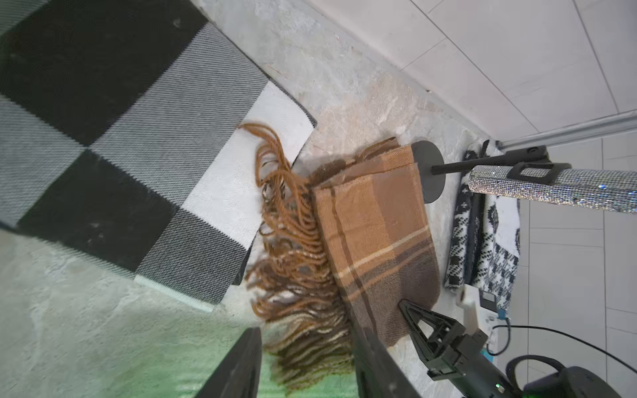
Question: How far is the brown fringe at x=296, y=269 in front of your fingers, counting only the gripper's forward direction?
Answer: Around 0.15 meters.

Question: Would the gripper have to move left or right to meet the brown fringe at x=296, y=269?
Answer: Left.

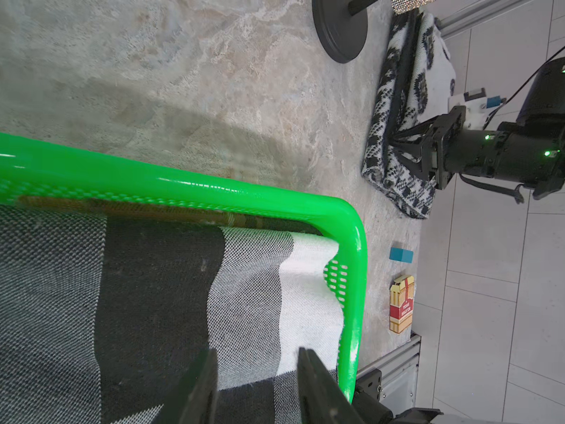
Question: How far is the folded scarf at x=150, y=293 in front of your fingers, counting only the gripper's forward direction?
Answer: Around 0.06 meters.

Question: Would the gripper have to move left or right to meet the bright green basket at x=187, y=183?
Answer: Left.

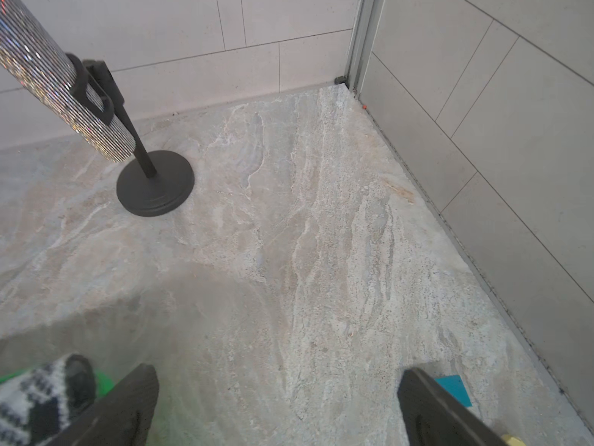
Question: How far is the black round stand at x=157, y=187 in front of your fingers, counting only the gripper's forward direction?
Answer: Around 0.30 meters.

Question: Would the gripper have to move left or right to meet the black round stand at x=157, y=187?
Answer: Left.

